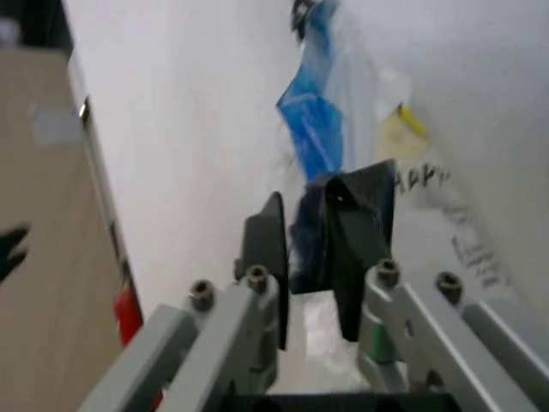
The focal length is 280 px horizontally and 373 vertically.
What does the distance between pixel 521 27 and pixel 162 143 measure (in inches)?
26.50

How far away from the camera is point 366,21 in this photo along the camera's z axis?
37.0cm

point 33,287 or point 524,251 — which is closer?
point 524,251

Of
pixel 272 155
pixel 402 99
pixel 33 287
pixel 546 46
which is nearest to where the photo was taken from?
pixel 546 46

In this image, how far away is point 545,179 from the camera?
0.936 ft

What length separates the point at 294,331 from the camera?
1.700 ft

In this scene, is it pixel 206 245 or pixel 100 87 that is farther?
pixel 100 87

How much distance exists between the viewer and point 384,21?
1.171 feet

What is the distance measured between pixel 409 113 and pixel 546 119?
0.129 meters

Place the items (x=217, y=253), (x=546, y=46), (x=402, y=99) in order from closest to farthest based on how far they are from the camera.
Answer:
(x=546, y=46), (x=402, y=99), (x=217, y=253)

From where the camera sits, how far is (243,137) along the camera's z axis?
532 mm

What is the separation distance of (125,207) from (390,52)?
2.641 feet

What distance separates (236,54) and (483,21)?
37.2 centimetres

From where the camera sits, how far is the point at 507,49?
0.289 metres

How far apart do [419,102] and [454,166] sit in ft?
0.236

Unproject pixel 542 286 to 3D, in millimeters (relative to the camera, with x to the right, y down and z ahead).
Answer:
(293, 63, 298)

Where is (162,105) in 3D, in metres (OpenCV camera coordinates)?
(-0.265, -0.188, 0.675)

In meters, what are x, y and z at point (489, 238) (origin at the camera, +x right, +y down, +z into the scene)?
(0.254, 0.026, 0.320)

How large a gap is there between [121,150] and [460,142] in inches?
33.35

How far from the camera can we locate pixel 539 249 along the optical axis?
29.5cm

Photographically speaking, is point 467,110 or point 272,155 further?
point 272,155

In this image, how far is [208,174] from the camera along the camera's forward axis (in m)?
0.607

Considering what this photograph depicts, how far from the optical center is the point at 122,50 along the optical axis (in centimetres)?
75.0
